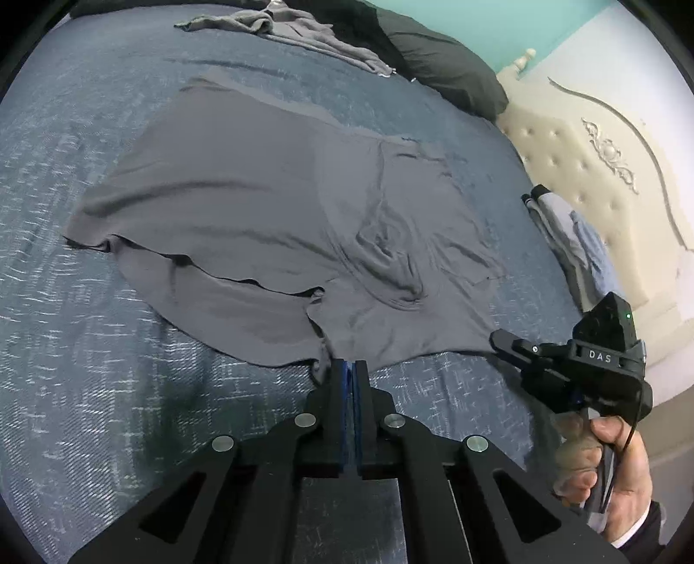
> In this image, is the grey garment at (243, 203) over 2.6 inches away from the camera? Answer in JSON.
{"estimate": true}
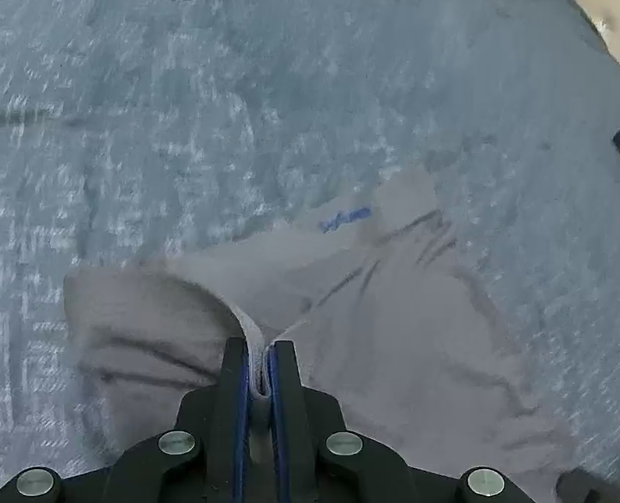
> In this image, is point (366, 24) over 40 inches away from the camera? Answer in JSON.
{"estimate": false}
